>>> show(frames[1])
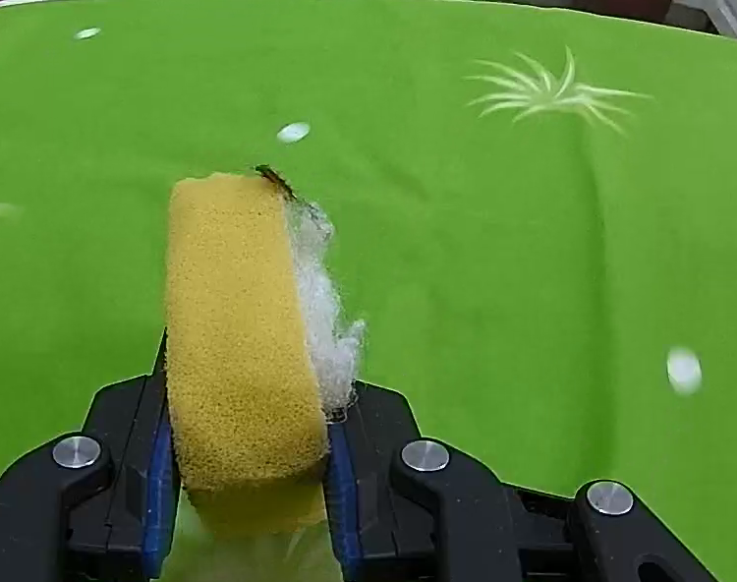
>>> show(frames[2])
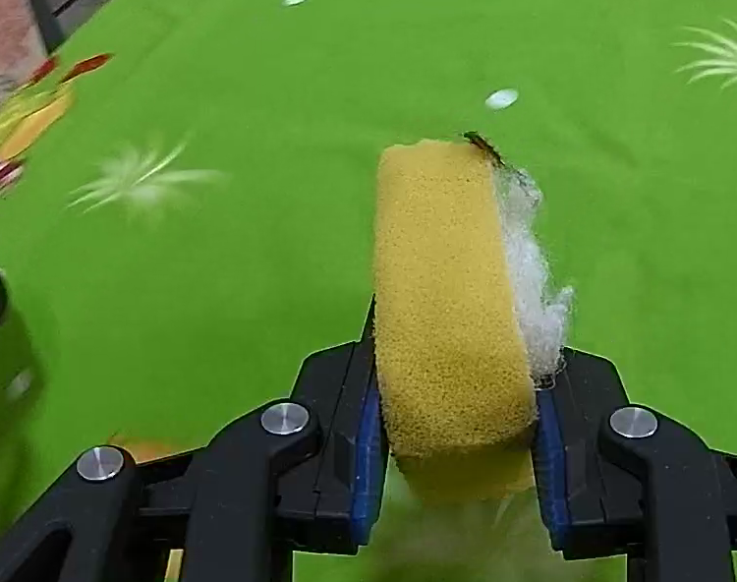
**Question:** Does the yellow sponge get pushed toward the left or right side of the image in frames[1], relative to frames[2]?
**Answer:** left

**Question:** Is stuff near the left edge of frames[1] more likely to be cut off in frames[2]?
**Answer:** no

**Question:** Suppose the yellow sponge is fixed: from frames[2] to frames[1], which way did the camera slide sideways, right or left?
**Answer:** right

